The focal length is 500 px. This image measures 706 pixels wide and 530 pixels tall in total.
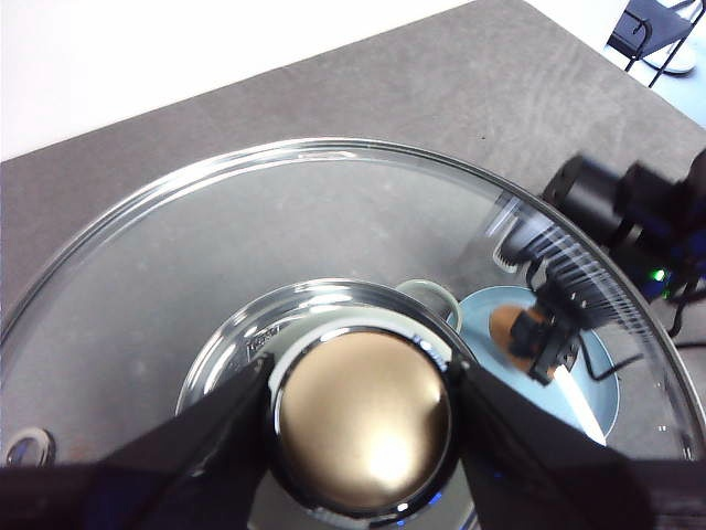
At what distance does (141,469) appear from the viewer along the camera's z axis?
0.07 m

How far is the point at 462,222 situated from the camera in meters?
0.66

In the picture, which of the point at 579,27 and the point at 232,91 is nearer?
the point at 232,91

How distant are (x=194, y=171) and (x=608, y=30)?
166.6 centimetres

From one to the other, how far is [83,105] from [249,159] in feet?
1.83

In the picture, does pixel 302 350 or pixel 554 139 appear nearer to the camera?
pixel 302 350

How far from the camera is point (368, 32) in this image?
0.88 m

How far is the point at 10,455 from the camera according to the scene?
1.257 ft

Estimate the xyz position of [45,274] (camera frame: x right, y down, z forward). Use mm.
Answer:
(-114, 3, 181)

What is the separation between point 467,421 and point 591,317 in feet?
1.02

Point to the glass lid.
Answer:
(167, 254)

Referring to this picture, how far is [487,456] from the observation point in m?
0.10

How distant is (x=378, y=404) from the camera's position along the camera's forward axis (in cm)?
10.3

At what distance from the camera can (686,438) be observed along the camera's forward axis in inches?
6.82

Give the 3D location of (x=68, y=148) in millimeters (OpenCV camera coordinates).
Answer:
(-385, -154, 663)

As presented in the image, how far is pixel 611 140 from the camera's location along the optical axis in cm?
80.8

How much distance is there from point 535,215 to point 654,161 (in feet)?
2.29
